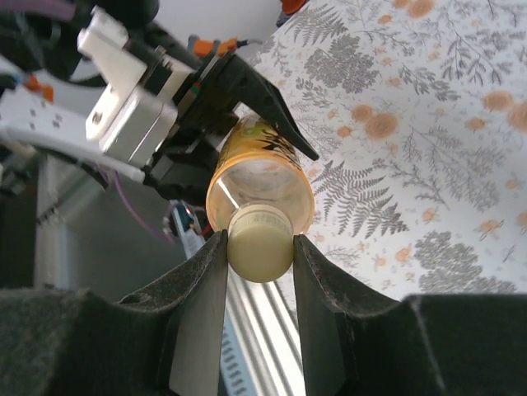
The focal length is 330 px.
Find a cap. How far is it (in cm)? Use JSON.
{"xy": [260, 246], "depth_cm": 14.1}
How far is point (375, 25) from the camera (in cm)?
55.8
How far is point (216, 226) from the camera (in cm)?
19.0
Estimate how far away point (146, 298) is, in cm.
7.3
